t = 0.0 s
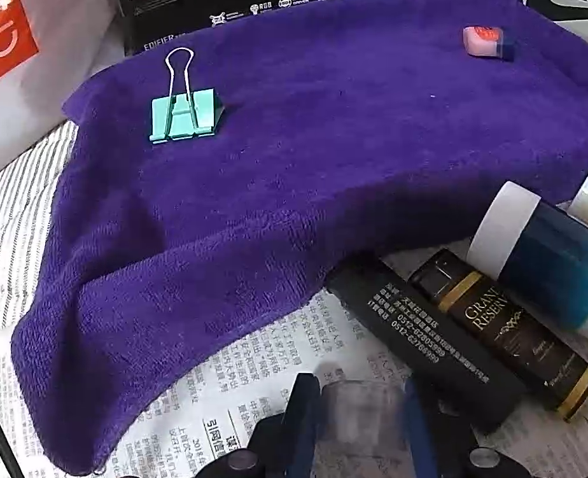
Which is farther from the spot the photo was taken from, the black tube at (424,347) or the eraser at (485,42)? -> Of the black tube at (424,347) and the eraser at (485,42), the one farther from the camera is the eraser.
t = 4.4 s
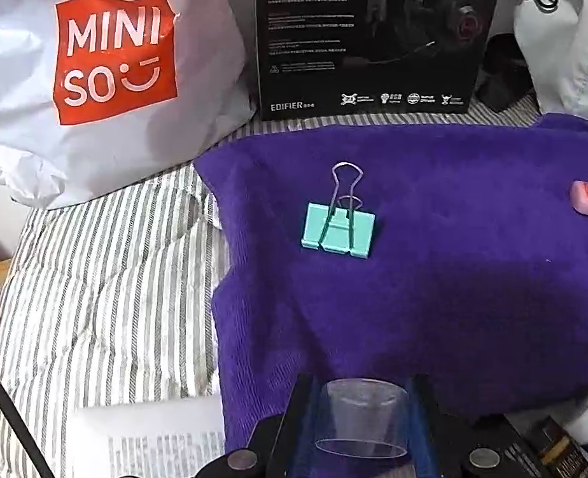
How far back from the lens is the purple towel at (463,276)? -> From the lens, the purple towel at (463,276) is about 0.221 meters away.
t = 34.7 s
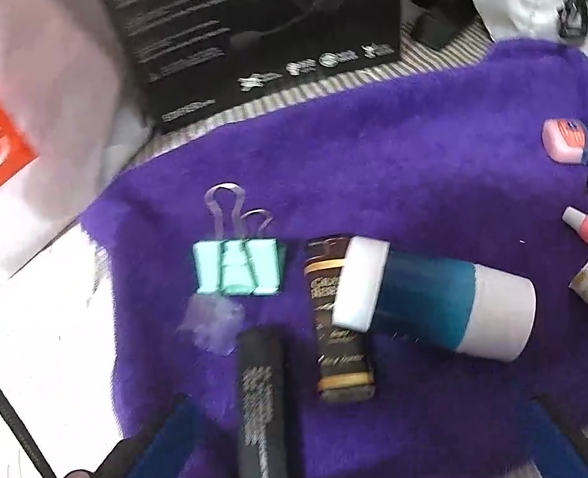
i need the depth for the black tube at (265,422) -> The estimated depth of the black tube at (265,422) from the camera is 0.142 meters.
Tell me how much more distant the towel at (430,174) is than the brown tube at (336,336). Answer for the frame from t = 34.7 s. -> With the brown tube at (336,336) set to zero depth, the towel at (430,174) sits at 0.055 meters.
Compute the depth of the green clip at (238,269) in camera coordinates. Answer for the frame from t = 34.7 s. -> The scene depth at the green clip at (238,269) is 0.188 meters.
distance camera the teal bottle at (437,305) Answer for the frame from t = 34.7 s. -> Relative to the camera, the teal bottle at (437,305) sits at a depth of 0.129 meters.
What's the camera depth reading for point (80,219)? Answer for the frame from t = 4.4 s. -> The depth of point (80,219) is 0.289 meters.
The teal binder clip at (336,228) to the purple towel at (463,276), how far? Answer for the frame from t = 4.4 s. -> From the teal binder clip at (336,228) to the purple towel at (463,276) it is 0.084 meters.
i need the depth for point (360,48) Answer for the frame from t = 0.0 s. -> Point (360,48) appears at a camera distance of 0.259 meters.
